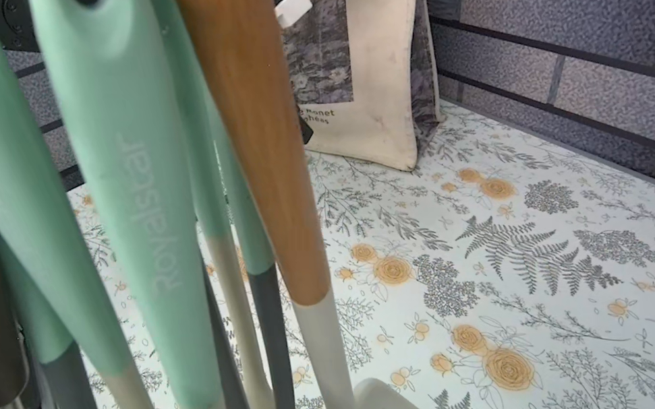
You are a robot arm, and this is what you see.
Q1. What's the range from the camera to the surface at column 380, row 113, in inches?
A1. 26.8

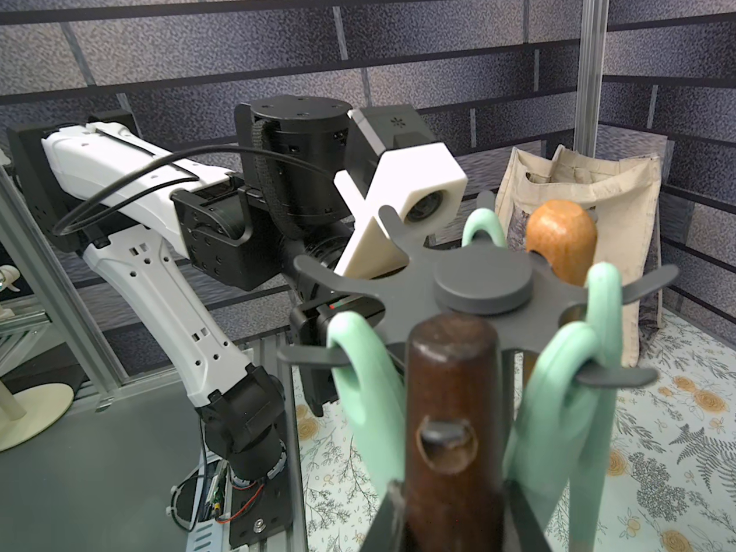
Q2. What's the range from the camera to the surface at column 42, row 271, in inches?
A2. 26.5

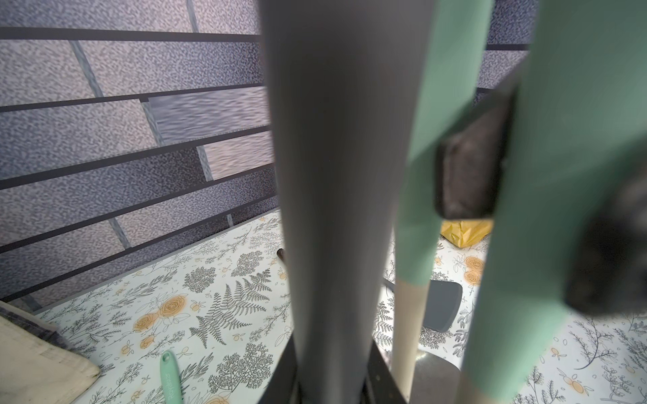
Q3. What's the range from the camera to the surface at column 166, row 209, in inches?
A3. 19.5

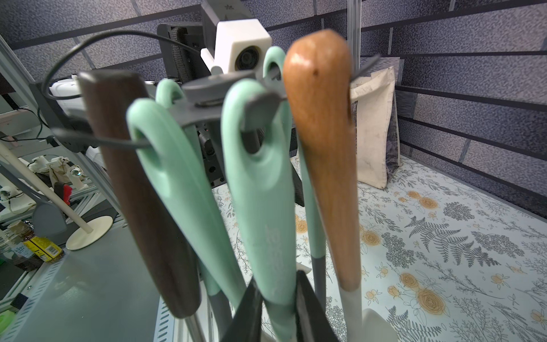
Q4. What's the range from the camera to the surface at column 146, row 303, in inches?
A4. 17.6

